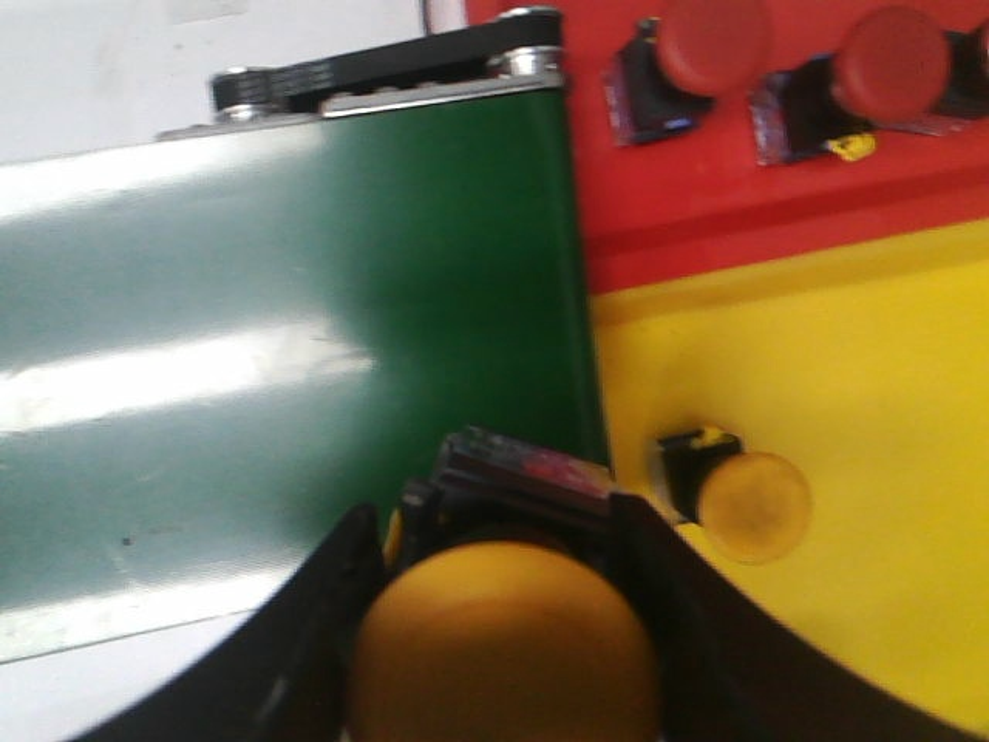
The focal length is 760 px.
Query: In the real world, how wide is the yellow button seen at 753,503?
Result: 0.037 m
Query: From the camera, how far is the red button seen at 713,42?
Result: 0.244 m
